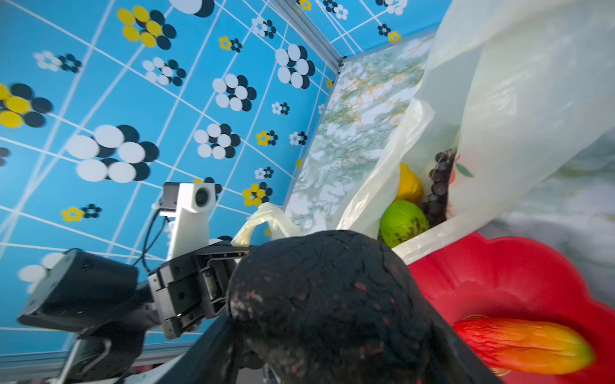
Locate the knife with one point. Not found.
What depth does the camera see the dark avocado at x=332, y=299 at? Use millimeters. 68 mm.
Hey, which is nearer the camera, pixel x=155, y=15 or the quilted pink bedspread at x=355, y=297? No quilted pink bedspread visible.
